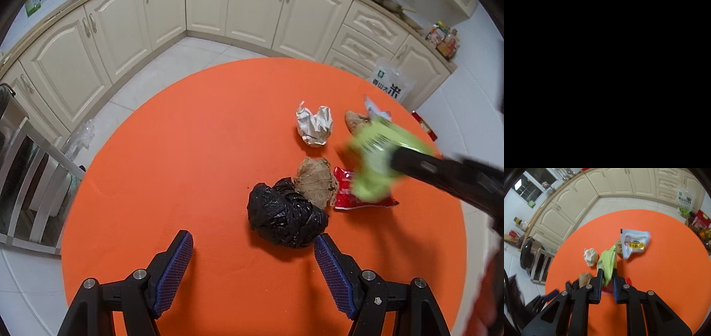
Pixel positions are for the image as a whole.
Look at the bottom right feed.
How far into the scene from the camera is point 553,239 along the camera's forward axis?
3.572ft

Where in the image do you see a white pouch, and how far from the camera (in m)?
(633,244), 0.137 m

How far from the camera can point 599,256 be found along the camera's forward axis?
17.8cm

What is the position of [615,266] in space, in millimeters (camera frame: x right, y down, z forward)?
(13, 23, 118)

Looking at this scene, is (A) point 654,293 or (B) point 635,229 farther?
(B) point 635,229

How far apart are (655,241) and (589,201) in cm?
171.3

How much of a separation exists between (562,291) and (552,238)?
1.34m

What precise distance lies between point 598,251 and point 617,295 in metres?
0.12

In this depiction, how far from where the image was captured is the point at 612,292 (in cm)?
13.7

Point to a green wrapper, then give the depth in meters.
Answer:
[607, 263], 0.115 meters

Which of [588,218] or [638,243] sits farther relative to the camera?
[588,218]

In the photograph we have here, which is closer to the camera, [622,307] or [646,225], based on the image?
[622,307]

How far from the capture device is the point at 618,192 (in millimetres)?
1251

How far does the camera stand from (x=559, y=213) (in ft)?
3.38

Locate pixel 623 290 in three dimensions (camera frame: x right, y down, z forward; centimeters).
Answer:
(1.8, 4.1, 7.6)

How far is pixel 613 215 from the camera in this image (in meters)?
0.21

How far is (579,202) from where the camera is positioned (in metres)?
1.26

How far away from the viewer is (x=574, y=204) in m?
1.20

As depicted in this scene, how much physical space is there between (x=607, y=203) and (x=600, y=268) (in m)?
1.59
